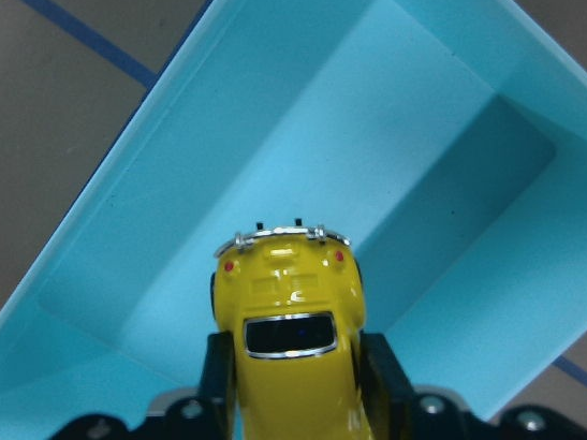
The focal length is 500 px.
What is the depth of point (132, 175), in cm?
31.5
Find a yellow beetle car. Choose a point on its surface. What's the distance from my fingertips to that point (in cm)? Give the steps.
Where the fingertips would meet: at (296, 362), depth ≈ 16.0 cm
Yellow beetle car: at (287, 287), depth ≈ 13.9 cm
Forward = object depth − fingertip depth = 13.9 − 16.0 = -2.1 cm
Right of the fingertips ≈ -0.4 cm
Down from the fingertips ≈ -2.9 cm
Straight-line distance = √(forward² + right² + down²) = √((-2.1)² + (-0.4)² + (-2.9)²) = 3.6 cm
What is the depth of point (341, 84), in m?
0.303
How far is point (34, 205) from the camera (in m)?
0.323
